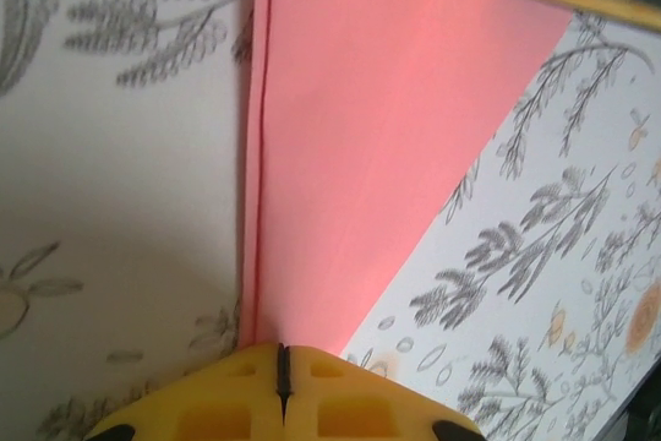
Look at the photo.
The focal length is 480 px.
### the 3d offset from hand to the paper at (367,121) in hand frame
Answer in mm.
16 right, 44 up, 19 forward

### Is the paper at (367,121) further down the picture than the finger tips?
no

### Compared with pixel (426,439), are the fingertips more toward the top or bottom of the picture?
top

